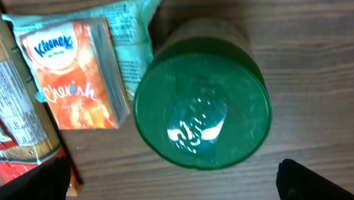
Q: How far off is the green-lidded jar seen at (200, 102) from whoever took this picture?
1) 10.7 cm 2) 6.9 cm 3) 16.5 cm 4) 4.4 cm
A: 1) 10.7 cm
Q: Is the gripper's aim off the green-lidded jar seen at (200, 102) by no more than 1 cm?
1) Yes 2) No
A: 2) No
